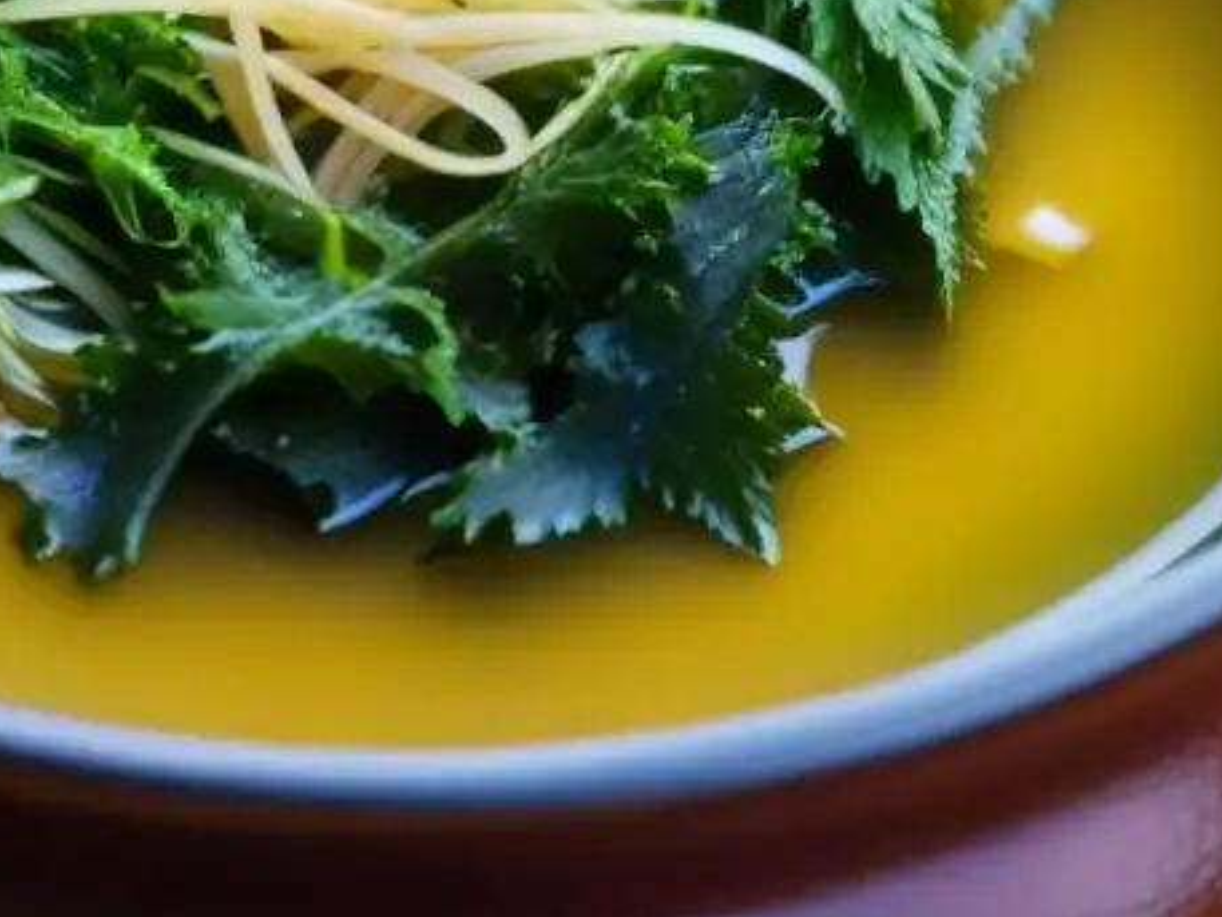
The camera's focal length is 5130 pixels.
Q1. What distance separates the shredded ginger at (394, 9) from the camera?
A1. 250 mm

